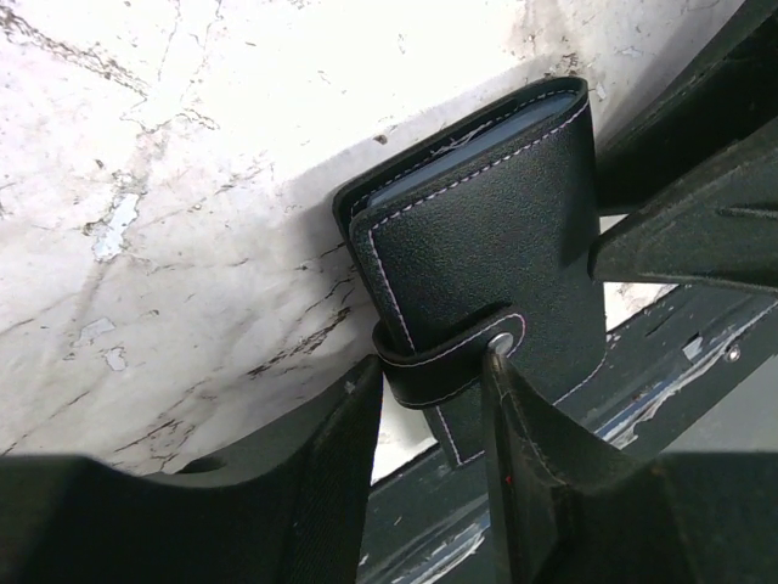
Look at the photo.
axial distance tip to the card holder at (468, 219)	0.016 meters.
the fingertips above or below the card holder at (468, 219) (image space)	Below.
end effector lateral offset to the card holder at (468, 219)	0.010 meters to the right.
